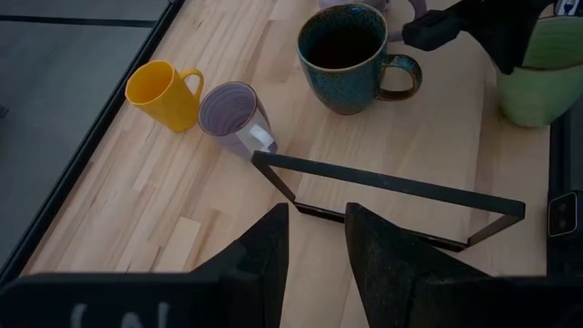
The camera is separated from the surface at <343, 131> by 0.40 meters.
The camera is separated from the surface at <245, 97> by 0.41 meters.
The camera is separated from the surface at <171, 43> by 0.65 meters.
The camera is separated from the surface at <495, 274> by 0.33 meters.
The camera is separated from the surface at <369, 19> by 0.33 meters.
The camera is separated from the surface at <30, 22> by 2.62 meters.
